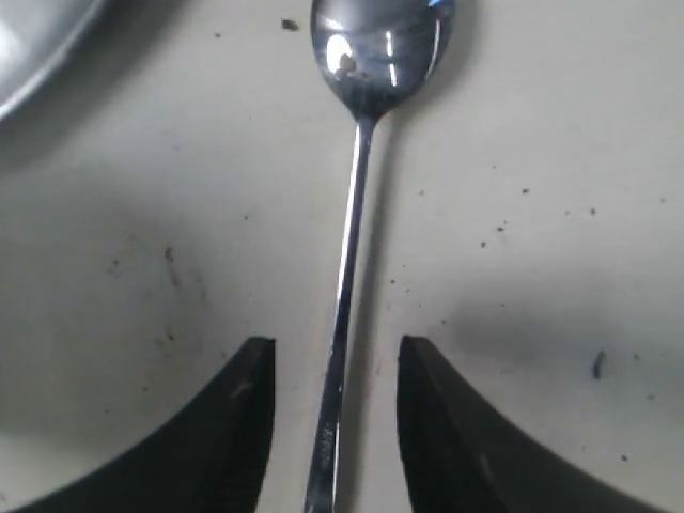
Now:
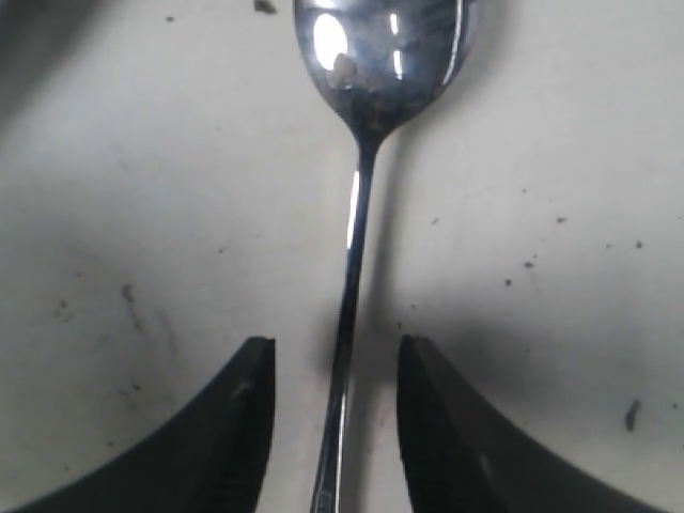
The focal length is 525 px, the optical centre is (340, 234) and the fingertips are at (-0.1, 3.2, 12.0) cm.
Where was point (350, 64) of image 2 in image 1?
[350, 62]
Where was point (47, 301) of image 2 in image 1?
[102, 259]
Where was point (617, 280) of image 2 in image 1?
[576, 243]
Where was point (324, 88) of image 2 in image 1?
[331, 81]
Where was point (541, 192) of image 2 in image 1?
[507, 168]
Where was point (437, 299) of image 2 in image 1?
[425, 261]
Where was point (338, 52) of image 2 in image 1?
[342, 53]
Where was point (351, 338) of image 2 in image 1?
[350, 296]
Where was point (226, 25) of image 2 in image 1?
[259, 39]
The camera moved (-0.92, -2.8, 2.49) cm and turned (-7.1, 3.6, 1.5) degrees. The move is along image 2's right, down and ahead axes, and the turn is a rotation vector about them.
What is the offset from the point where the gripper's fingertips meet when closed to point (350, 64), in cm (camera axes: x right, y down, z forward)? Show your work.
Match in image 1: (350, 62)
Lens distortion: small
Without the rotation = (350, 62) rotated by (7.1, -3.6, -1.5) degrees = (311, -14)
Parallax in y = -14 - 64 = -78 px
Pixels from centre = -14 - 234 = -248 px
Depth = (focal length * move down - pixels from centre * move ahead) / parallax = (525 * (-2.8) - (-248) * 2.49) / (-78) = (-1470 - (-617.52)) / (-78) = -852.48 / (-78) = 10.9 cm
Right of the camera = (x - centre x) * depth / focal length = (350 - 340) * 10.9 / 525 = 0.2 cm
Down from the camera = (y - centre y) * depth / focal length = (64 - 234) * 10.9 / 525 = -3.5 cm
Offset = (right, down, depth) - fingertips = (0.2, -3.5, 10.9) - (-0.1, 3.2, 12.0) = (0.3, -6.7, -1.1) cm
Between the fingers? no
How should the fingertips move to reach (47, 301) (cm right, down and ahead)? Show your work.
Match in image 1: (102, 259)
Lens distortion: small
Without the rotation = (102, 259) rotated by (7.1, -3.6, -1.5) degrees = (61, 200)
Parallax in y = 200 - 301 = -101 px
Pixels from centre = 200 - 234 = -34 px
Depth = (focal length * move down - pixels from centre * move ahead) / parallax = (525 * (-2.8) - (-34) * 2.49) / (-101) = (-1470 - (-84.66)) / (-101) = -1385.34 / (-101) = 13.7 cm
Right of the camera = (x - centre x) * depth / focal length = (47 - 340) * 13.7 / 525 = -7.6 cm
Down from the camera = (y - centre y) * depth / focal length = (301 - 234) * 13.7 / 525 = 1.7 cm
Offset = (right, down, depth) - fingertips = (-7.6, 1.7, 13.7) - (-0.1, 3.2, 12.0) = (-7.5, -1.5, 1.7) cm
Between the fingers? no
